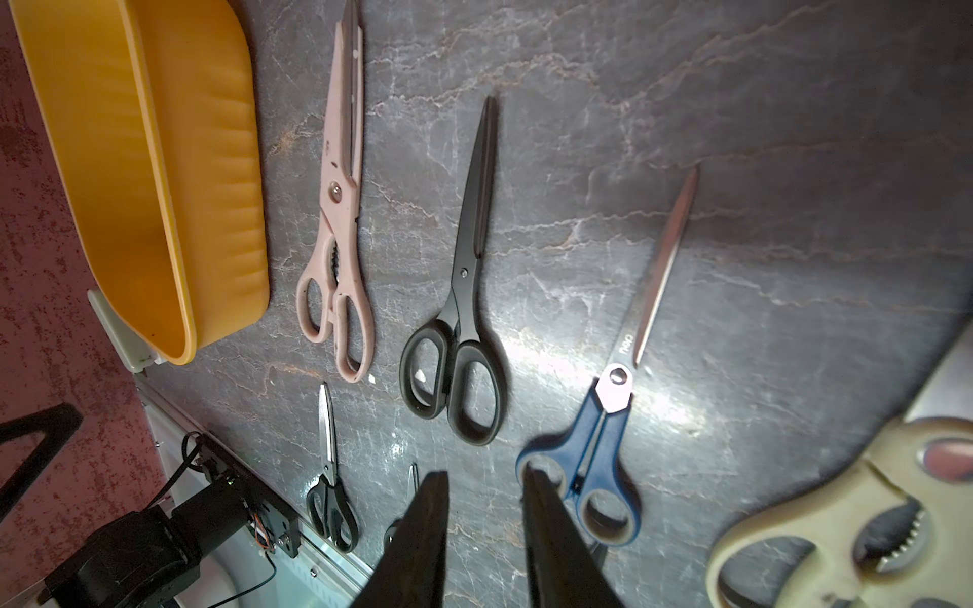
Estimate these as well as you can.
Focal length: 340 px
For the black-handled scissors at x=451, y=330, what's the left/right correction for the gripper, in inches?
left 0.7 inches

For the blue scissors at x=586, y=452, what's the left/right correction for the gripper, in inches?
right 2.1 inches

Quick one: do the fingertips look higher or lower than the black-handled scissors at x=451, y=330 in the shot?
lower

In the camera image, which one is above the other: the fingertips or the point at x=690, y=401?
the point at x=690, y=401

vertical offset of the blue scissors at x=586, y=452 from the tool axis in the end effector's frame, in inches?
down 2.2 inches

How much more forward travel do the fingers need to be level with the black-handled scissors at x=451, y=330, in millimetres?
~104 millimetres

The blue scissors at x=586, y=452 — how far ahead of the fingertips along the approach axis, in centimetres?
~6.1 centimetres

